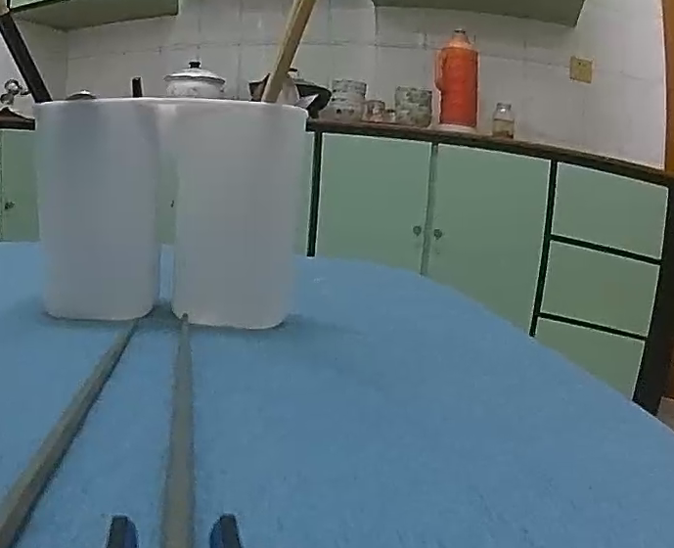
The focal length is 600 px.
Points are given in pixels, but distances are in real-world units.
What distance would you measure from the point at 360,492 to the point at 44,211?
23.7 cm

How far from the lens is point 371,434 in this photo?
208 millimetres

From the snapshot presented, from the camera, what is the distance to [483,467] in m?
0.19

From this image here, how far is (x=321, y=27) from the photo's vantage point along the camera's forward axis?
2357 mm

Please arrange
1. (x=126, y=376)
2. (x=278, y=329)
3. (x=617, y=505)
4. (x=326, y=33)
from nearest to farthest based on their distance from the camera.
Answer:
1. (x=617, y=505)
2. (x=126, y=376)
3. (x=278, y=329)
4. (x=326, y=33)

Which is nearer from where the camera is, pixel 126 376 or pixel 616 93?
pixel 126 376

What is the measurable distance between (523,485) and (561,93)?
226.8cm

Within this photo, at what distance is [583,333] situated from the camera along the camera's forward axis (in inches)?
68.14

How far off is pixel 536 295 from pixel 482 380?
1.56 metres

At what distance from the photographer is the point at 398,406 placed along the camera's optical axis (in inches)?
9.49

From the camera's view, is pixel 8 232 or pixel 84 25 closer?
pixel 8 232

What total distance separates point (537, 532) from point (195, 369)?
157 mm

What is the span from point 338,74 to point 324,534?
2.39 metres

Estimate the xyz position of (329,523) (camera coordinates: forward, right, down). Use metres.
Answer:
(0.149, 0.000, 0.064)

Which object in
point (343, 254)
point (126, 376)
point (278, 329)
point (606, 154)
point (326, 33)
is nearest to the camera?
point (126, 376)

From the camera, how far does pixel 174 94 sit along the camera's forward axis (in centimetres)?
218.7

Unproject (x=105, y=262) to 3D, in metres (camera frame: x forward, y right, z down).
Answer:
(0.312, -0.125, -0.008)

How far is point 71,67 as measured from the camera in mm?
2685

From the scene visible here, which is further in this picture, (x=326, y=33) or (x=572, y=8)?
(x=326, y=33)

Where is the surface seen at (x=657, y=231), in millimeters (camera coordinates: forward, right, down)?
(1630, 978, -171)

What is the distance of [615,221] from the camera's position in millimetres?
1667

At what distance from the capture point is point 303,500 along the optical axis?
6.20 inches

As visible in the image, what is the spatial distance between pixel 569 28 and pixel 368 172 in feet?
3.62
